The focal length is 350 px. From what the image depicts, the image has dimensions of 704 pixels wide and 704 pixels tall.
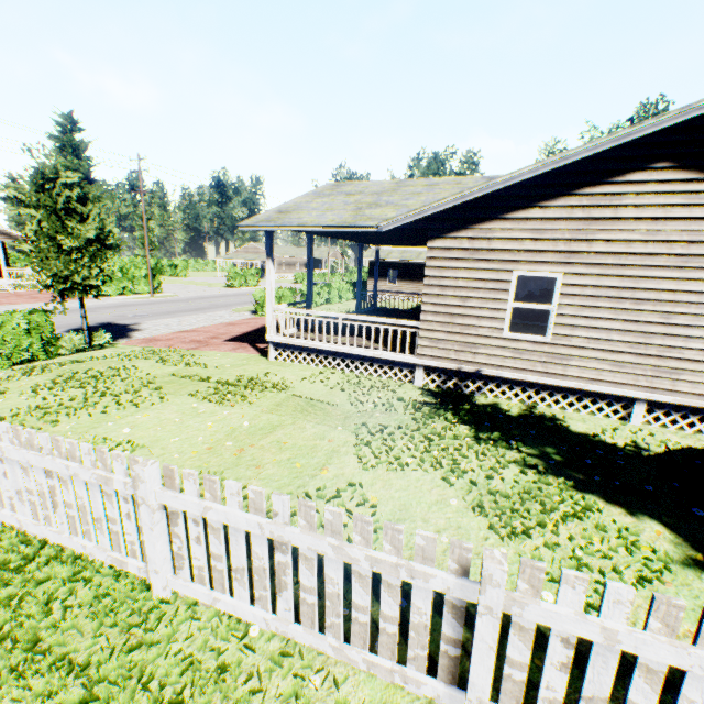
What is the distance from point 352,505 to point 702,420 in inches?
372

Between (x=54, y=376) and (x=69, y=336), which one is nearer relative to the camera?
(x=54, y=376)

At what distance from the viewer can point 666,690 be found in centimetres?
234

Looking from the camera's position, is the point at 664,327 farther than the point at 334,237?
No

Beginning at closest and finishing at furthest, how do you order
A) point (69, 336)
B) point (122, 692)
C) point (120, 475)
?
point (122, 692)
point (120, 475)
point (69, 336)

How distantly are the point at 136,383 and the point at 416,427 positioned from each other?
6570 millimetres

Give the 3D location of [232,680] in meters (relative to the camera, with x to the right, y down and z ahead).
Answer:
(-0.79, 2.18, 2.33)

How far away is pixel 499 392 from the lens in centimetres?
972

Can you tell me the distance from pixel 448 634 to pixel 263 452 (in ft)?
11.8

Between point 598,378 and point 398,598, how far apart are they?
8071 mm

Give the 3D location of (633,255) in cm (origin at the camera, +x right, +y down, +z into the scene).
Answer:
(589, -202, 738)

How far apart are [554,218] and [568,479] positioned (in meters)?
5.82

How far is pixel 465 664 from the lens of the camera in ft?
8.03

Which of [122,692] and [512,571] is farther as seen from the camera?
[512,571]

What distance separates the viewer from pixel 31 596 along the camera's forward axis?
2.94 meters

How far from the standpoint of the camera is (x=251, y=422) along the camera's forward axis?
619 cm

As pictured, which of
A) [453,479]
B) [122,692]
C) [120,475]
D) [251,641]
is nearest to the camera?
[122,692]

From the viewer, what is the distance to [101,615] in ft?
8.96

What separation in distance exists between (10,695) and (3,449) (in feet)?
6.57

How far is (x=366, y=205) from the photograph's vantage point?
1080cm

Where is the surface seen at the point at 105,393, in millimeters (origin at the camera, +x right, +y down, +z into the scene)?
(-5073, 847, 7230)

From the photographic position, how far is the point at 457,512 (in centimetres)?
397

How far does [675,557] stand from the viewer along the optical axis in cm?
345
